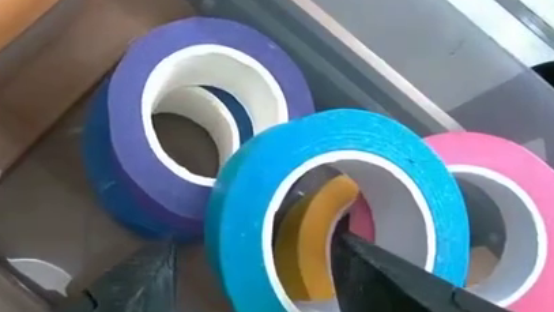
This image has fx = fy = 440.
> Give the along-axis distance from the fingertip plane to the pink roll located at column 511, row 228. Answer in inches.
around 0.8 in
> Give the along-axis distance from the fingertip plane to the purple roll located at column 192, row 113. Answer in inches.
around 2.7 in
> distance left right from fingers to the purple roll located at column 192, row 113? Answer in inches.
left: 0.8 in
> how much to move the arm left or right and up or down so it lines up with the light blue tape roll located at column 247, row 236
Answer in inches.
left: 0.2 in, then up: 0.3 in
> Which way is the pink roll located at column 511, row 228 from the fingertips, left or right, and how far? Answer in inches.
right: 3.0 in
> What's the camera depth reading for the light blue tape roll located at column 247, row 236? Answer in inches.
around 3.9 in
